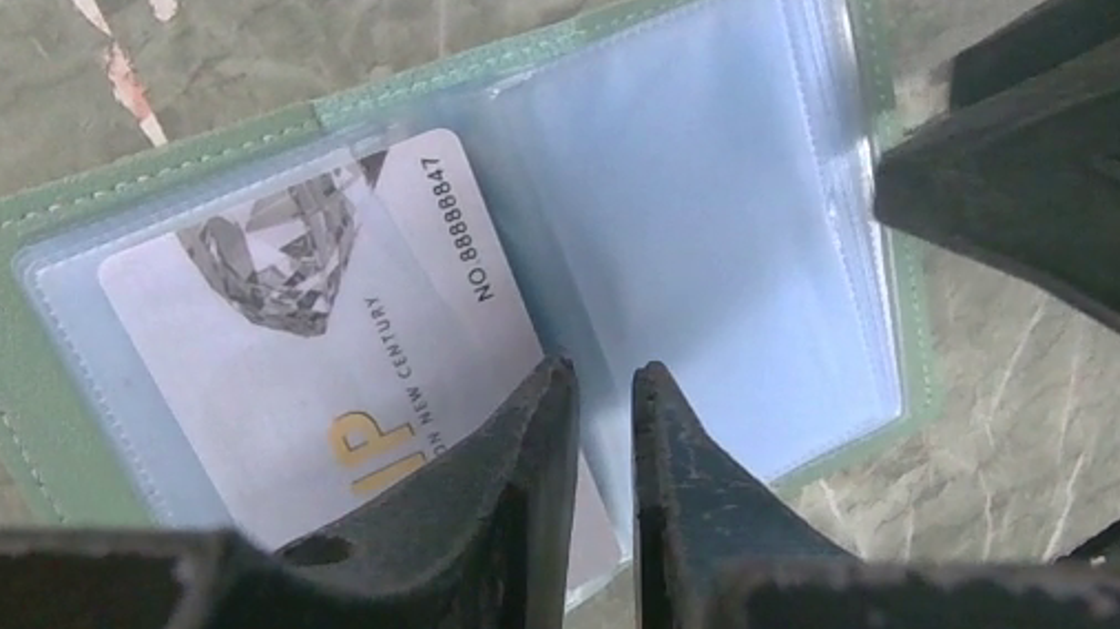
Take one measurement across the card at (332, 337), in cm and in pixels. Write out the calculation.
Real size: about 5.7 cm
Opposite edges: (172, 411), (506, 258)
Apparent size = sqrt((506 - 172)^2 + (411 - 258)^2) = 367 px
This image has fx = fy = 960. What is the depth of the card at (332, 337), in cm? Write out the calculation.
Distance = focal length * real size / apparent size = 960 * 5.7 / 367 = 14.9 cm
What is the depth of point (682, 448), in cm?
10.4
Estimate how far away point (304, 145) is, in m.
0.147
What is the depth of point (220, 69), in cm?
14.0
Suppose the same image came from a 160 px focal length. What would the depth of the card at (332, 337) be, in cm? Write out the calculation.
Distance = focal length * real size / apparent size = 160 * 5.7 / 367 = 2.5 cm
